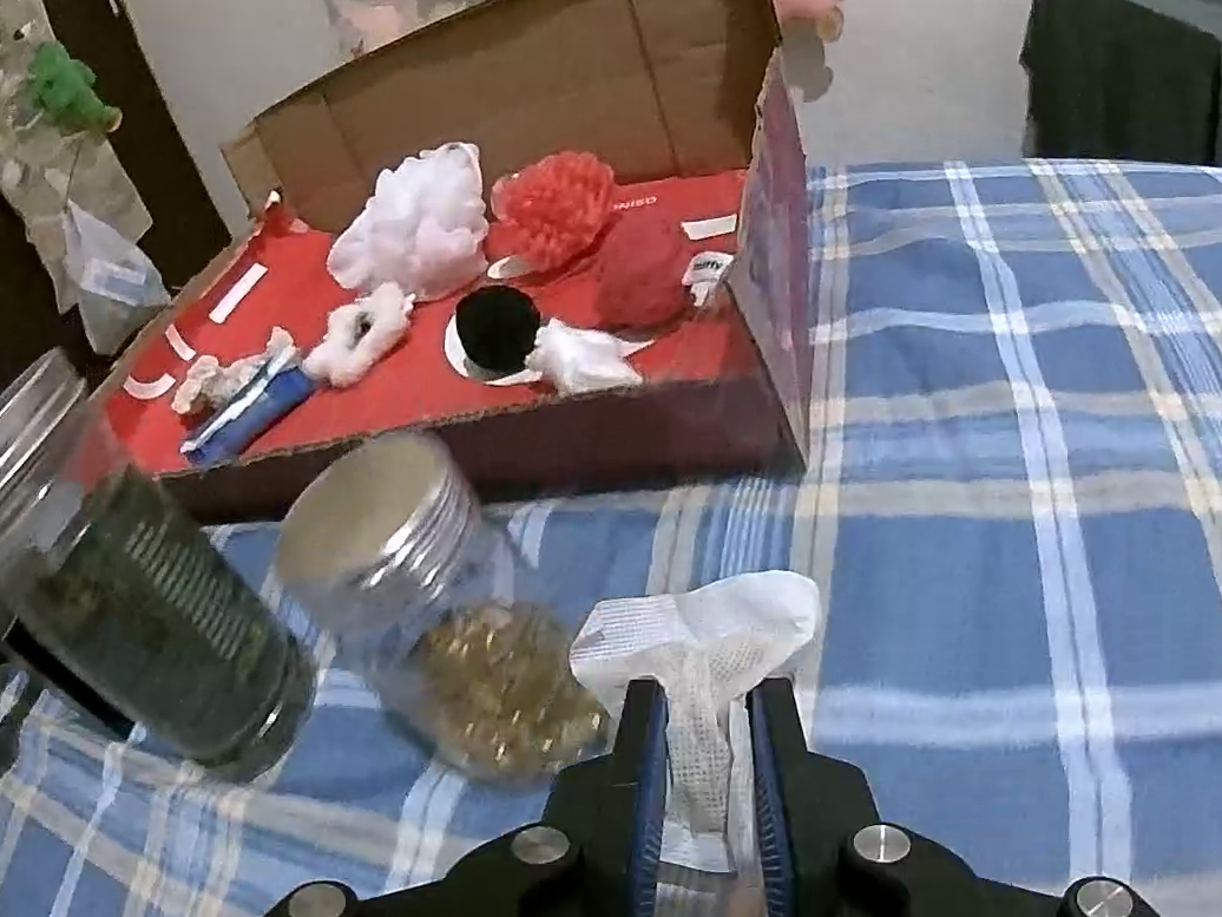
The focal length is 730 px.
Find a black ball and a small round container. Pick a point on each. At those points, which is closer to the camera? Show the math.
Black ball: pixel (495, 320), depth ~ 27.2 cm
Small round container: pixel (429, 602), depth ~ 12.0 cm
Depths: 12.0 < 27.2
Closer to the camera: small round container
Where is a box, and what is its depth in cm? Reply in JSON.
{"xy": [646, 59], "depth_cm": 34.3}
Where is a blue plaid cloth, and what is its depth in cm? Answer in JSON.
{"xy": [1203, 591], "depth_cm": 14.7}
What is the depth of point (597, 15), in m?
0.325
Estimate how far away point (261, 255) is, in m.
0.402
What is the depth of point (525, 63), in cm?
34.8
